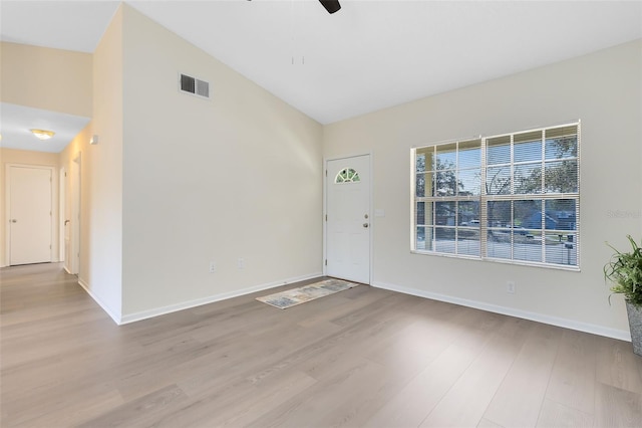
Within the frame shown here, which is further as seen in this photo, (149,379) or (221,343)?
(221,343)

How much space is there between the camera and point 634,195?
261cm

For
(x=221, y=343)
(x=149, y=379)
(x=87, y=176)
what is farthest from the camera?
(x=87, y=176)

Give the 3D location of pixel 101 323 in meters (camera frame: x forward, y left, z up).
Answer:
(3.02, 2.26, -1.12)

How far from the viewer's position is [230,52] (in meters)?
3.59

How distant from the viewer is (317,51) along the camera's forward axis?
329cm

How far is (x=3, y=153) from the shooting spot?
229 inches

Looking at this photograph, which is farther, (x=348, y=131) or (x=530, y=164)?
(x=348, y=131)

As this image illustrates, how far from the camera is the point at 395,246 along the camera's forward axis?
13.9ft

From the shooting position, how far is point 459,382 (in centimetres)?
201

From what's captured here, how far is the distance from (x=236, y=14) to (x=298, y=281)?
3.62 metres

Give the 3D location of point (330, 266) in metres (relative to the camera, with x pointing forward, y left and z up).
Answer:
(5.18, -0.17, -0.93)

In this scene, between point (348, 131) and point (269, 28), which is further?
point (348, 131)

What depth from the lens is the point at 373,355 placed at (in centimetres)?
239

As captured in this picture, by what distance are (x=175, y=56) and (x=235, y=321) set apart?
305 centimetres

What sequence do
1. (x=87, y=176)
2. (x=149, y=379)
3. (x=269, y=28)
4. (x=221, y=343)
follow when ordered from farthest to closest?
(x=87, y=176), (x=269, y=28), (x=221, y=343), (x=149, y=379)

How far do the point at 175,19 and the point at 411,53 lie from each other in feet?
8.40

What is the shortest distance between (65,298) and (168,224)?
1.93 meters

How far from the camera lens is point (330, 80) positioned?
12.6ft

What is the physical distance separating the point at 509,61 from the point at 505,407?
10.3 feet

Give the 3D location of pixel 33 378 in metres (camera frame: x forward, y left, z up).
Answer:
(2.03, 2.00, -1.14)

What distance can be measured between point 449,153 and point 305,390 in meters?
3.21

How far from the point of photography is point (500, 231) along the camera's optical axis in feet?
11.1
